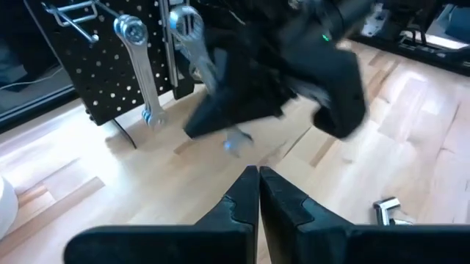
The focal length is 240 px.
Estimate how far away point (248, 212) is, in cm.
6.4
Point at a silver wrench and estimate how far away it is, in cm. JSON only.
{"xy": [129, 26], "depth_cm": 21.4}
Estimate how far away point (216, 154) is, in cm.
35.4
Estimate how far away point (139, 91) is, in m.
0.377
